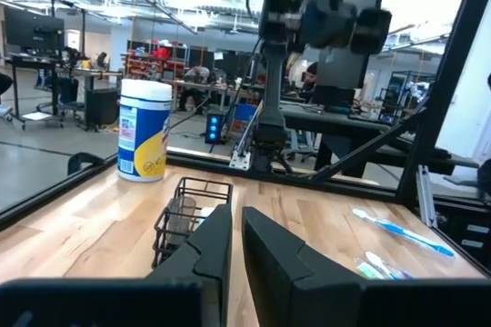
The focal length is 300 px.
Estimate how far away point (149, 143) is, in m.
0.520
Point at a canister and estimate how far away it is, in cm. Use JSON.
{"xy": [144, 129], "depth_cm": 51.2}
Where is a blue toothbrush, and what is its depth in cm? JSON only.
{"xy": [401, 231], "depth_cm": 46.3}
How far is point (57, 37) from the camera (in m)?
3.358
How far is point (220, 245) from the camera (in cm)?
7.3
